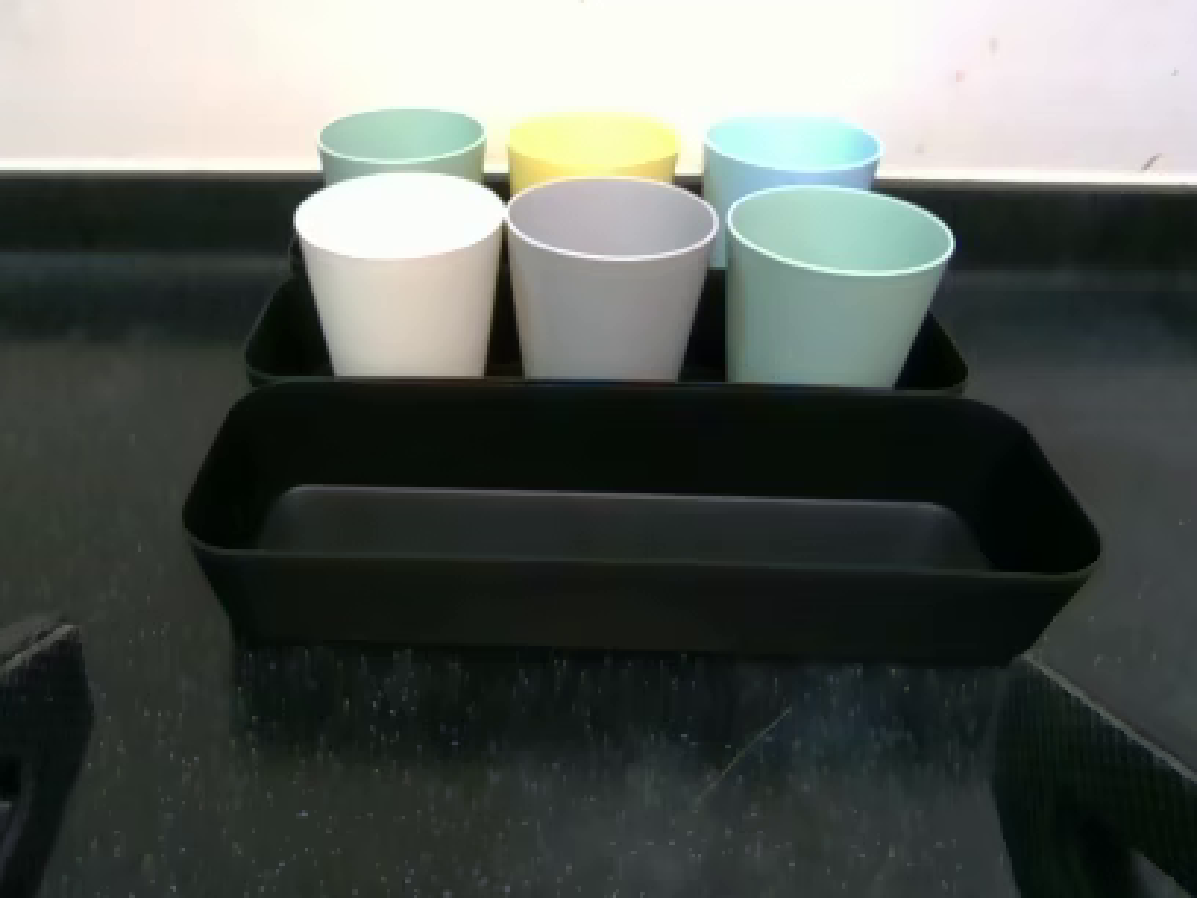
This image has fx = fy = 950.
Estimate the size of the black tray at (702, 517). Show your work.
Real size ≈ 26.3 cm
Opposite edges: (189, 500), (1095, 534)
Size in the image = √((1095 − 189)² + (534 − 500)²) = 907 px
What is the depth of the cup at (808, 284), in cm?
30.6
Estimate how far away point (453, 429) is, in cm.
33.6
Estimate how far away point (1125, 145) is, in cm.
44.7
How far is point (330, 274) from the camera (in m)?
0.329
